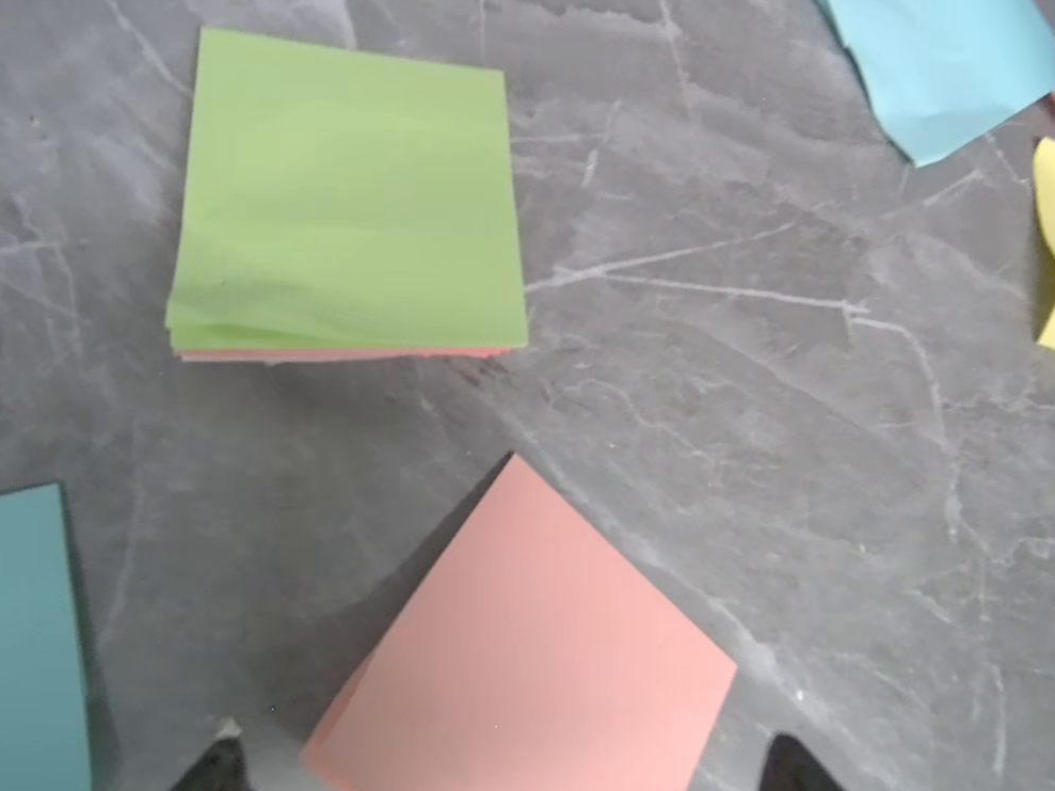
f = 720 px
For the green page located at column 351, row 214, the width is 75 millimetres.
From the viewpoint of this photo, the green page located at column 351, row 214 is 165 millimetres away.
